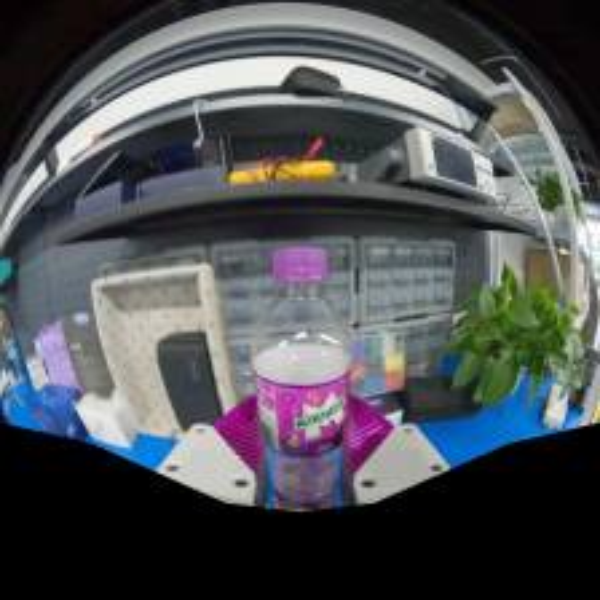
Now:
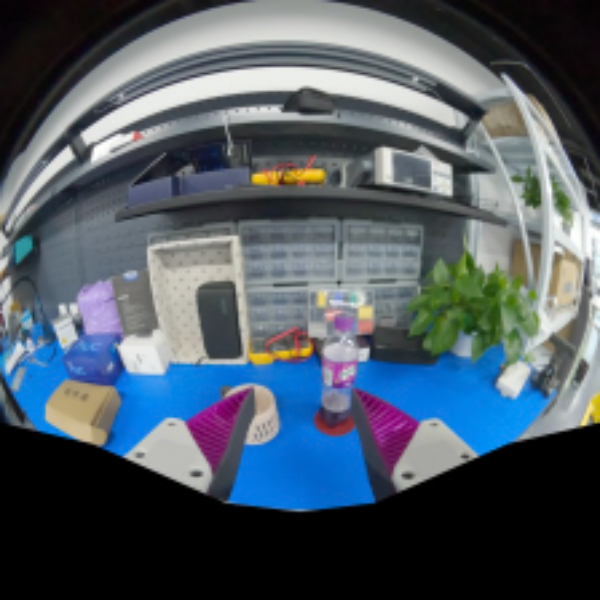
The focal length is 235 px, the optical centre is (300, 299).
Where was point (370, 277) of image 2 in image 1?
[396, 314]
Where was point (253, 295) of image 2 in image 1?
[237, 350]
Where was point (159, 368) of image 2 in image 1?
[123, 440]
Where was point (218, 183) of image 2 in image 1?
[182, 189]
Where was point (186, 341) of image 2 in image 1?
[156, 406]
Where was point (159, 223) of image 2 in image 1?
[121, 251]
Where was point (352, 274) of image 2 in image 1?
[373, 312]
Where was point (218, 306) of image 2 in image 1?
[186, 369]
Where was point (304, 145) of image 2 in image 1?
[298, 148]
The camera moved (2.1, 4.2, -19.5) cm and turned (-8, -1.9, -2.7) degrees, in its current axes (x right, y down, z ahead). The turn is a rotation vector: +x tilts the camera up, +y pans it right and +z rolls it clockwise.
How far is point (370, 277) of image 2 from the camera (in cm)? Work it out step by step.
Match in image 1: (396, 314)
Lens distortion: too large to triangulate
Depth ≈ 68.9 cm
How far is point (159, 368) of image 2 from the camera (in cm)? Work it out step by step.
Match in image 1: (123, 440)
Lens distortion: too large to triangulate
Depth ≈ 55.2 cm
